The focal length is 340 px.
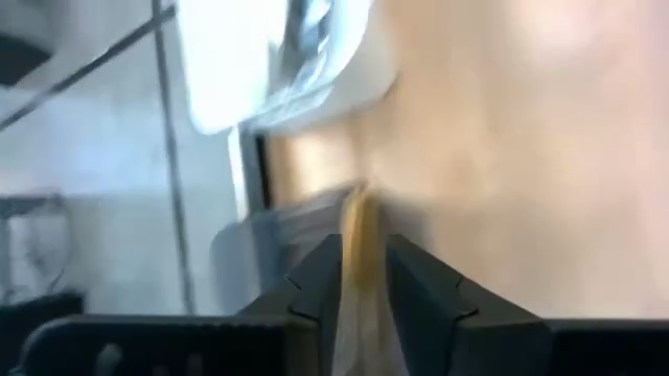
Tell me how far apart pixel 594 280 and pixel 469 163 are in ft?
0.32

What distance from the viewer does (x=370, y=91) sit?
0.24m

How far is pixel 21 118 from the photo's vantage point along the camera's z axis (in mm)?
2747

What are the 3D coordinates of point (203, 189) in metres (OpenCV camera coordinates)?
(-0.656, -0.006, 1.663)

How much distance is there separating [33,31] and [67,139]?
39.35 inches

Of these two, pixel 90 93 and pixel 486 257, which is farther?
pixel 90 93

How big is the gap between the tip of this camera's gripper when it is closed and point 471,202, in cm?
14.3

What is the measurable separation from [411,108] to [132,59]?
224.0 cm

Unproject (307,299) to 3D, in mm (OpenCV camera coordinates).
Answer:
(-5, 20, 64)

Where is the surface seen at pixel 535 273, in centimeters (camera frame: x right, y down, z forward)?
(12.3, 5.1, 20.8)

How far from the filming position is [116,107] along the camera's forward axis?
2042 millimetres

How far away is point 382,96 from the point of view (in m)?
0.26

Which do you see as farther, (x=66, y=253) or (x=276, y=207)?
(x=66, y=253)

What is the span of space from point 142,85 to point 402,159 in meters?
2.10

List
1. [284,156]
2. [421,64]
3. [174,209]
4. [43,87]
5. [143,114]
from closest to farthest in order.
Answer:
[421,64] < [284,156] < [174,209] < [143,114] < [43,87]

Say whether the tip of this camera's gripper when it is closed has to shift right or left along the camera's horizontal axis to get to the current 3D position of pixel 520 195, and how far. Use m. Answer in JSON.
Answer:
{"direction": "right", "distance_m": 0.106}

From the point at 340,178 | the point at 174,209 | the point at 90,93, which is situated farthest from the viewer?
the point at 90,93

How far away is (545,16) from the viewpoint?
20.5 cm

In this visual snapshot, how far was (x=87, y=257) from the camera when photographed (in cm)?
220.6

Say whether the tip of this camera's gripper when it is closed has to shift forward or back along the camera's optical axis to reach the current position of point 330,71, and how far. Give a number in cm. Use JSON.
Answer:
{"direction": "forward", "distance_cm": 7.9}

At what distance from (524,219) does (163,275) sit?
6.443ft

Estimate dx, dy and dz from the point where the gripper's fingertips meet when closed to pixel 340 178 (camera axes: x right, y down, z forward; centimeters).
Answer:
(-0.7, -2.9, 16.7)

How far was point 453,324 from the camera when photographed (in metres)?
0.06

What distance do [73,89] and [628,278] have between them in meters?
2.99

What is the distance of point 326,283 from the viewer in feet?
0.23

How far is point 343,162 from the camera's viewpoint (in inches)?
10.82

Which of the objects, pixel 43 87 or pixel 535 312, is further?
pixel 43 87
